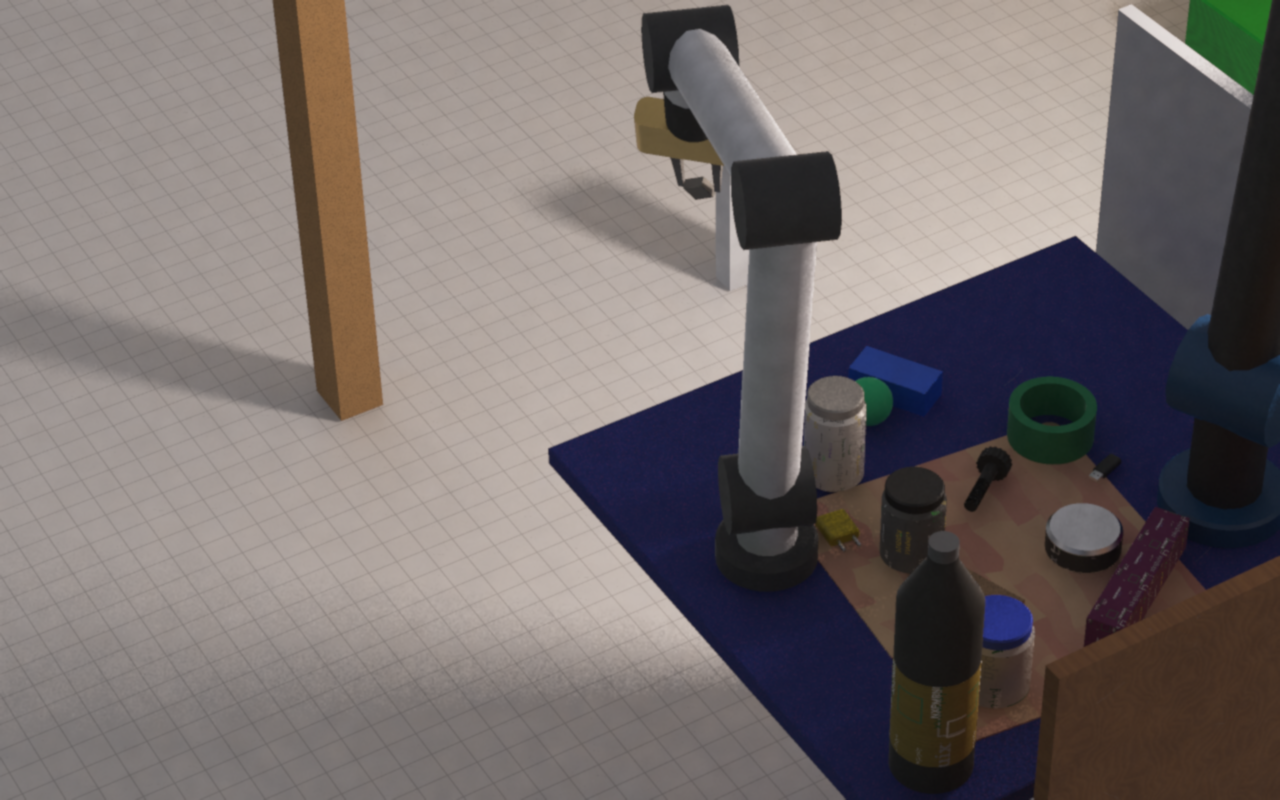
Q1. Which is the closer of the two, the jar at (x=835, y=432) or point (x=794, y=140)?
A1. the jar at (x=835, y=432)

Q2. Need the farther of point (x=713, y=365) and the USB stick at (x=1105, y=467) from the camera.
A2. point (x=713, y=365)

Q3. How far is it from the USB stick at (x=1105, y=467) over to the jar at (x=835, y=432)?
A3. 0.32 meters

